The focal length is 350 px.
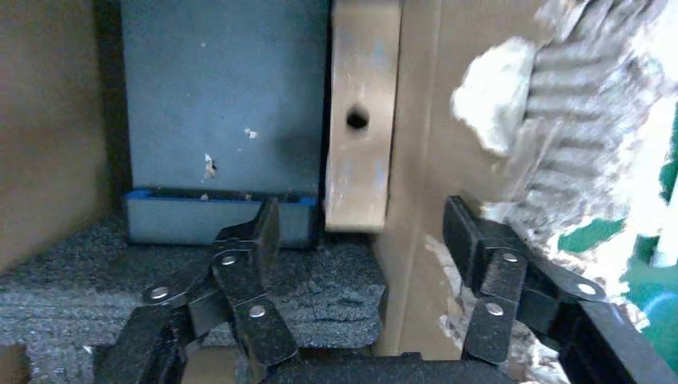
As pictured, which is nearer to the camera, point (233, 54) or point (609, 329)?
point (609, 329)

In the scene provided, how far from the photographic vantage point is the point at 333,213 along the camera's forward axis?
26.0 cm

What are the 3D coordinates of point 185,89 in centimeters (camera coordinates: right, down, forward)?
(-12.3, -8.4, 27.3)

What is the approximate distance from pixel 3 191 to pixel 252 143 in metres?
0.170

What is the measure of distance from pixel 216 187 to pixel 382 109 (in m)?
0.152

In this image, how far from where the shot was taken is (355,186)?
255 mm

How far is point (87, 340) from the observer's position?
0.757 feet

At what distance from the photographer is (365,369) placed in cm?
6.9

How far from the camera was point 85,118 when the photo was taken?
284 mm

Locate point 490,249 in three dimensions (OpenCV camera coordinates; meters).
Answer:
(0.048, 0.017, 0.111)

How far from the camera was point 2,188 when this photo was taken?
23.4 cm

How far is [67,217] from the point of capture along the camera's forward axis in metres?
0.280

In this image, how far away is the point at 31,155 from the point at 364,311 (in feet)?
0.865

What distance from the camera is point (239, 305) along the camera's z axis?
0.292ft

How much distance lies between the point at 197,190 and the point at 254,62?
4.47 inches

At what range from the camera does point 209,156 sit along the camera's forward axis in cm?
28.6

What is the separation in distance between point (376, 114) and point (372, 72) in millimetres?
28

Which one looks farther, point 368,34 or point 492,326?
point 368,34

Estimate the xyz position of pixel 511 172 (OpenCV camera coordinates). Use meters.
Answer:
(0.063, -0.009, 0.129)

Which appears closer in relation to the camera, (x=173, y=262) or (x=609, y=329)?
(x=609, y=329)

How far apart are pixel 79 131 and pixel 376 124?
240 millimetres
